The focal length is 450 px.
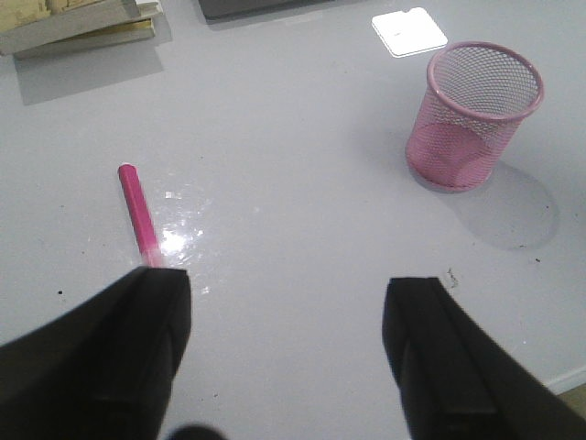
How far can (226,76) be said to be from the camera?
499 millimetres

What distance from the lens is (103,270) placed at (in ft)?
1.21

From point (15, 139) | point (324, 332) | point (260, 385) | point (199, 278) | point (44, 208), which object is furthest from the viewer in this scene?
point (15, 139)

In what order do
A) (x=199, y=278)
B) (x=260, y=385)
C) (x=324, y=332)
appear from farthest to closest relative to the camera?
(x=199, y=278), (x=324, y=332), (x=260, y=385)

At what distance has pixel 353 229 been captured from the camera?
39.2cm

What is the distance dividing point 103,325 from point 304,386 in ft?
0.86

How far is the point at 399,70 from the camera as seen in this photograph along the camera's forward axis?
50.4cm

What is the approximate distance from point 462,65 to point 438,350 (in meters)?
0.35

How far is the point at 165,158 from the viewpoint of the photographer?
1.427 feet

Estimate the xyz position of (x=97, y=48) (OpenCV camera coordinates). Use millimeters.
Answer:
(-227, -175, 523)

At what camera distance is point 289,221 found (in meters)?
0.40

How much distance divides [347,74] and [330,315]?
0.28 metres

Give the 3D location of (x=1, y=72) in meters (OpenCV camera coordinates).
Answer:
(-0.323, -0.140, 0.500)

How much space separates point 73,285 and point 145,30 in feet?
1.01

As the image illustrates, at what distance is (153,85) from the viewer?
19.29 inches

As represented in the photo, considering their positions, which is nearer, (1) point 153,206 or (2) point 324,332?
(2) point 324,332

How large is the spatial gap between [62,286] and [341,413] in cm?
23.7

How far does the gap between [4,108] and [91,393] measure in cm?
49.4

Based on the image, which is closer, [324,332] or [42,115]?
[324,332]

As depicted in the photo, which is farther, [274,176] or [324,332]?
[274,176]

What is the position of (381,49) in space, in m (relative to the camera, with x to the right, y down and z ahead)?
(0.102, -0.175, 0.524)

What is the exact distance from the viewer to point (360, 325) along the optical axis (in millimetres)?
345

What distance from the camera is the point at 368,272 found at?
14.53 inches
